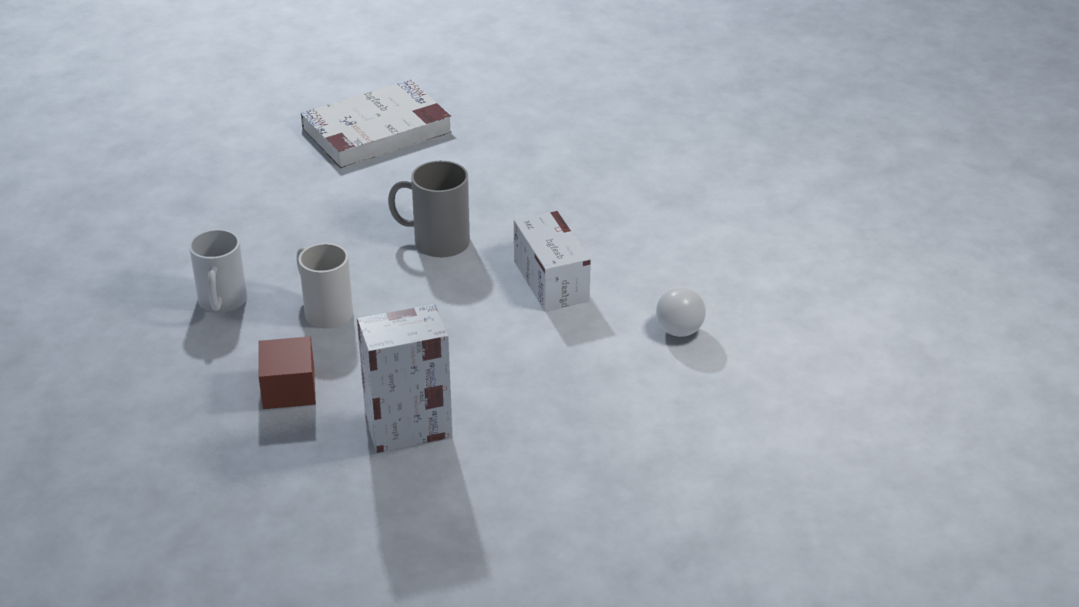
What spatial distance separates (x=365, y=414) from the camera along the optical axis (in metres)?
1.95

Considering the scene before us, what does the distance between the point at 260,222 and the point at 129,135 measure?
0.34 m

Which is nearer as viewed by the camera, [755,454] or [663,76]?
[755,454]

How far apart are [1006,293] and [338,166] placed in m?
1.01

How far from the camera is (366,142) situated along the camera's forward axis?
240.9 cm

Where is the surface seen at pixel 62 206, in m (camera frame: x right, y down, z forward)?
(-0.710, -0.145, 2.324)

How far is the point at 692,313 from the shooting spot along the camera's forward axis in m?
2.05

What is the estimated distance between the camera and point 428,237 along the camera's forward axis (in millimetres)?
2210

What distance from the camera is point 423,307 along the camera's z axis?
6.141ft

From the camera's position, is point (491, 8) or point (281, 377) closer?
point (281, 377)

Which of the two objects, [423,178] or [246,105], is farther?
[246,105]

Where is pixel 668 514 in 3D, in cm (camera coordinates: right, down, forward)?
(15.1, 24.8, 182.8)

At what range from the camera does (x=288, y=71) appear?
104.03 inches

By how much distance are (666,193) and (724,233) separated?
12.8cm

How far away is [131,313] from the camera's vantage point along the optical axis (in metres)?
2.12

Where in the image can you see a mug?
(325, 284)

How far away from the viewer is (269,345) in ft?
6.51

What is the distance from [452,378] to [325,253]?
253 millimetres
